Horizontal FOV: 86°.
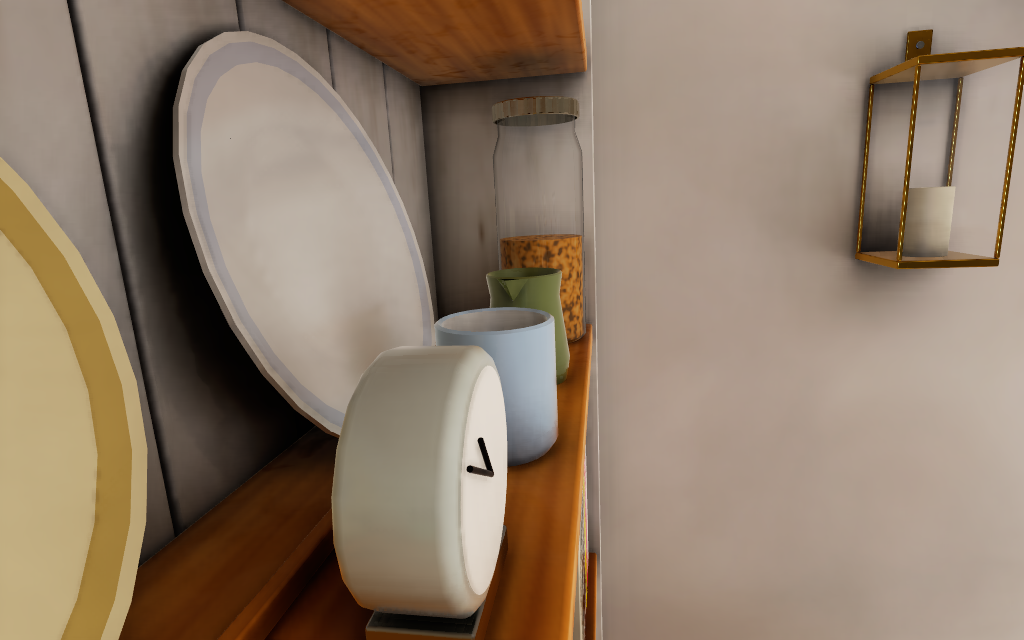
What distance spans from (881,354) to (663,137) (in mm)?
368

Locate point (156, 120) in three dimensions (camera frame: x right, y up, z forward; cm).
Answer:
(-15.8, 8.8, 24.3)

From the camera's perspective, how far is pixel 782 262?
25.63 inches

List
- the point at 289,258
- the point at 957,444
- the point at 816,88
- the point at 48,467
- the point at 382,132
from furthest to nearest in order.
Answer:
1. the point at 957,444
2. the point at 816,88
3. the point at 382,132
4. the point at 289,258
5. the point at 48,467

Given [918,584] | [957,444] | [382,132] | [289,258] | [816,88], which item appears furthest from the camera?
[918,584]

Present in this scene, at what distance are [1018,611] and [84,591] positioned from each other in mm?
983

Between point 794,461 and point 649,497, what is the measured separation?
189 millimetres

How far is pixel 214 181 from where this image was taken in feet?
0.814

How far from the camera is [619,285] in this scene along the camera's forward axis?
0.687m

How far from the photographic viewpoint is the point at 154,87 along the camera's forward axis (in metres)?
0.242

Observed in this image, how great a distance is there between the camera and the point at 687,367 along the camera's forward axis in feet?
2.284

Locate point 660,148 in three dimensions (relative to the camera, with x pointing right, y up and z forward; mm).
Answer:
(175, 202, 645)

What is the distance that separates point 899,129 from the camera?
60.2 centimetres

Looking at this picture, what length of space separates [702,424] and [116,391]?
0.661 m

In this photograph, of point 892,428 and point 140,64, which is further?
point 892,428

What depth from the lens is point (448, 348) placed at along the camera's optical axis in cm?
18.5

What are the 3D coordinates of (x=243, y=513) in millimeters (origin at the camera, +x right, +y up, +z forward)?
(-130, -93, 265)

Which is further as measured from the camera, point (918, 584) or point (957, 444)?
point (918, 584)

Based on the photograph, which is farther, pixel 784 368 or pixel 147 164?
pixel 784 368

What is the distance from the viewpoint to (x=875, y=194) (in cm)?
62.0

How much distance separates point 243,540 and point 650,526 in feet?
2.046

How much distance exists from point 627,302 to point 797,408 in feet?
0.820

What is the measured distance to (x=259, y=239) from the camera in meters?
0.281
